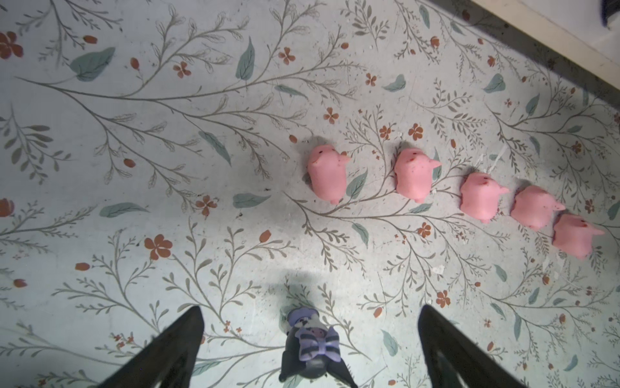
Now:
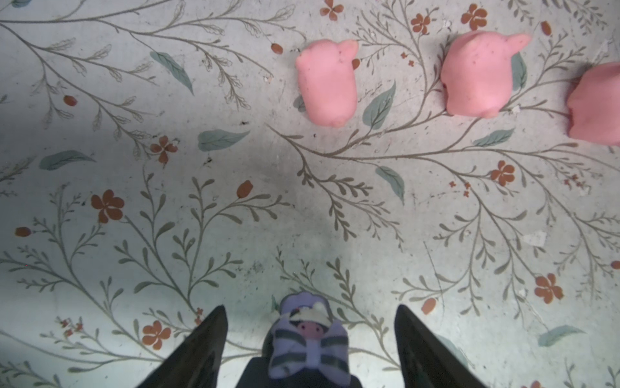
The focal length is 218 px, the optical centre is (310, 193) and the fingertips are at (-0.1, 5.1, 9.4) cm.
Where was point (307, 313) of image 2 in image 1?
[312, 322]
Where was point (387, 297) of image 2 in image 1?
[353, 308]
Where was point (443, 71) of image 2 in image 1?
[396, 167]
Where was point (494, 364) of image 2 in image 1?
[412, 346]
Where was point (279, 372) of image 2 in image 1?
[306, 357]
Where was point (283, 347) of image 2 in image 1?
[307, 344]
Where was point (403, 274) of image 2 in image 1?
[364, 292]
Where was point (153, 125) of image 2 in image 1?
[198, 187]
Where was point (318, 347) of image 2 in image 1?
[324, 342]
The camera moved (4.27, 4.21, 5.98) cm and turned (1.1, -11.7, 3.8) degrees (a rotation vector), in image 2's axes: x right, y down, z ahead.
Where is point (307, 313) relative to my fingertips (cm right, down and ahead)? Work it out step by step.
Match in image 1: (312, 322)
Lens distortion: small
Corrected for the turn = (312, 322) rotated by (-1.1, 11.7, -3.8) degrees = (367, 329)
Disparity in x = 367 - 307 = 60 px
Pixels from centre = 367 - 310 = 57 px
Depth = (focal length × move right - pixels from centre × move ahead) / disparity = (218 × 4.27 - 57 × 5.98) / 60 = (930.86 - 340.86) / 60 = 590 / 60 = 9.8 cm
Right of the camera ≈ -0.1 cm
Down from the camera ≈ 5.0 cm
From the fingertips = (right, down, depth) - fingertips = (-0.1, 5.0, 9.8) - (-0.1, 5.1, 9.4) = (0.0, -0.1, 0.4) cm
Between the fingers? yes
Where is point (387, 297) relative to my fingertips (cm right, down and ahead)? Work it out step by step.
Match in image 1: (353, 308)
Lens distortion: small
Corrected for the turn = (353, 308) rotated by (-1.1, 11.7, -3.8) degrees = (411, 317)
Disparity in x = 411 - 387 = 24 px
Pixels from centre = 411 - 310 = 101 px
Depth = (focal length × move right - pixels from centre × move ahead) / disparity = (218 × 4.27 - 101 × 5.98) / 24 = (930.86 - 603.98) / 24 = 326.88 / 24 = 13.6 cm
Right of the camera ≈ 4.8 cm
Down from the camera ≈ 6.1 cm
From the fingertips = (right, down, depth) - fingertips = (4.8, 6.1, 13.6) - (-0.1, 5.1, 9.4) = (4.9, 1.0, 4.2) cm
Between the fingers? no
